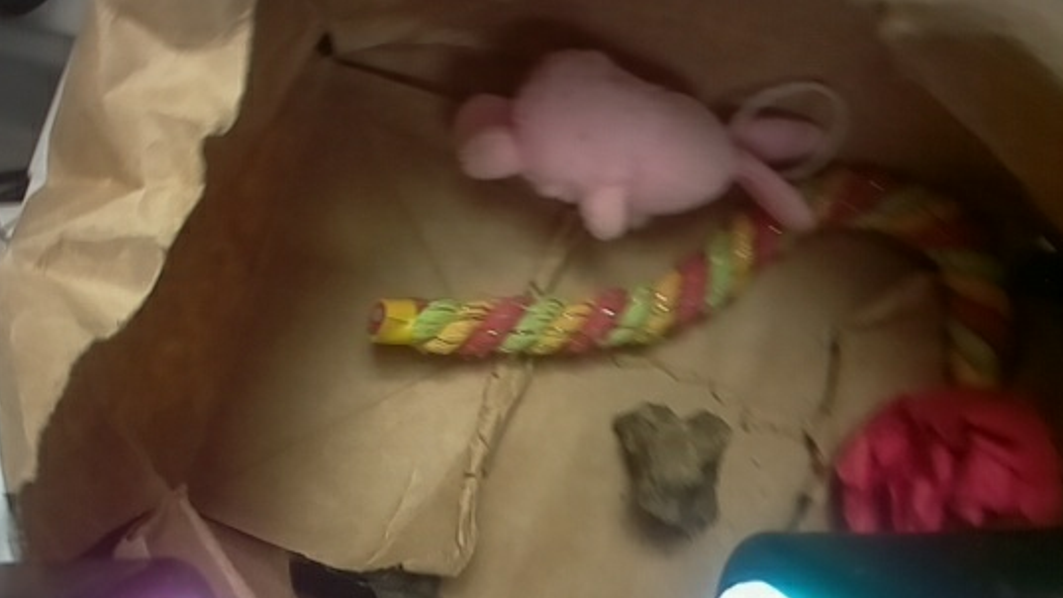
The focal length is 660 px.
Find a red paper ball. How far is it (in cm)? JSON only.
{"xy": [947, 462], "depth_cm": 17.4}
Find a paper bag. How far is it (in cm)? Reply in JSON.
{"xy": [97, 262], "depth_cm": 9.8}
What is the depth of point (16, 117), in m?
0.307
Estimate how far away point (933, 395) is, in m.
0.189
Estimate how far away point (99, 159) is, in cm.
10.5
